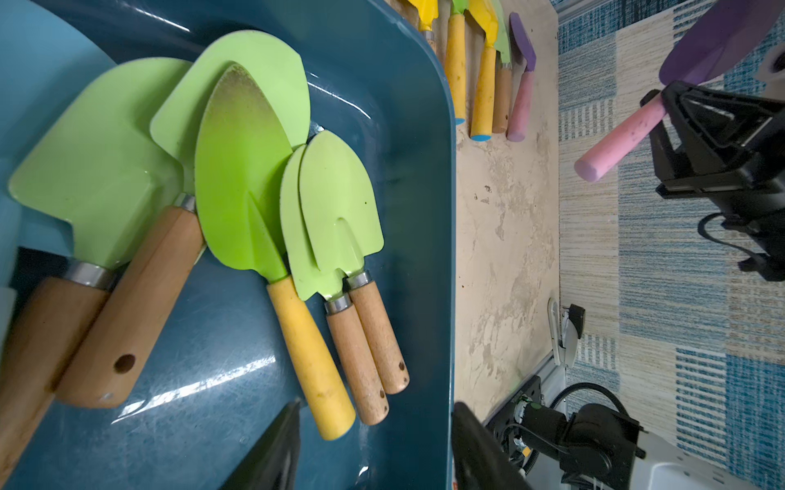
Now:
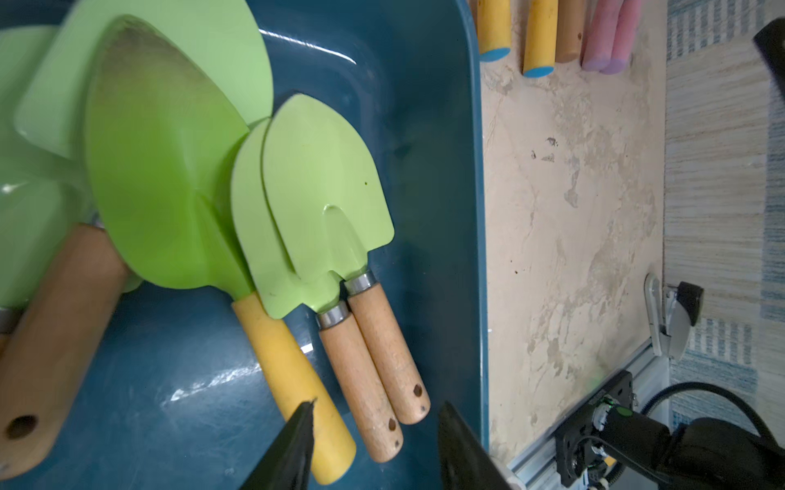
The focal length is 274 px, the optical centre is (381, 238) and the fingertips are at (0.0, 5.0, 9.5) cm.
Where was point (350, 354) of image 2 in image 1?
[354, 333]
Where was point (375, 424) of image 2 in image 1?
[370, 391]
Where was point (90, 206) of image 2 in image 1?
[178, 193]
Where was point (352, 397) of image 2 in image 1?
[353, 369]
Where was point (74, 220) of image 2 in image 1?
[160, 204]
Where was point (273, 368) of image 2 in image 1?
[298, 340]
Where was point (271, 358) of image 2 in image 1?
[298, 331]
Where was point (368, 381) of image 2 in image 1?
[366, 356]
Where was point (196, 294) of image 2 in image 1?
[242, 276]
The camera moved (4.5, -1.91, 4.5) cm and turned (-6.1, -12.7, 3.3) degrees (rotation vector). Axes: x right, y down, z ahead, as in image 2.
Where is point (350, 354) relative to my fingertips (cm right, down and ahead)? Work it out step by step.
Same point in image 1: (354, 333)
Lens distortion: small
Corrected for the turn = (354, 333) rotated by (6.1, 12.7, -3.3) degrees = (419, 301)
Shift in x = 419 - 350 = 69 px
Pixels from centre = 419 - 381 = 38 px
Depth = (focal length * move right - pixels from centre * move ahead) / shift = (274 * 4.5 - 38 * 4.5) / 69 = (1233 - 171) / 69 = 1062 / 69 = 15.4 cm
Right of the camera ≈ -1.7 cm
Down from the camera ≈ 6.1 cm
Offset = (right, down, depth) - fingertips = (-1.7, 6.1, 15.4) - (0.0, 5.0, 9.5) = (-1.7, 1.1, 5.9) cm
Is that point where the fingertips would close? no
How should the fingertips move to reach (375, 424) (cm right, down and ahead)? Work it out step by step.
Same point in image 1: (370, 391)
Lens distortion: small
Corrected for the turn = (370, 391) rotated by (6.1, 12.7, -3.3) degrees = (438, 356)
Shift in y = 356 - 424 = -68 px
Pixels from centre = 356 - 238 = 118 px
Depth = (focal length * move down - pixels from centre * move ahead) / shift = (274 * (-1.91) - 118 * 4.5) / (-68) = (-523.34 - 531) / (-68) = -1054.34 / (-68) = 15.5 cm
Right of the camera ≈ -0.3 cm
Down from the camera ≈ 9.9 cm
Offset = (right, down, depth) - fingertips = (-0.3, 9.9, 15.5) - (0.0, 5.0, 9.5) = (-0.3, 4.9, 6.0) cm
Is that point where the fingertips would close? no
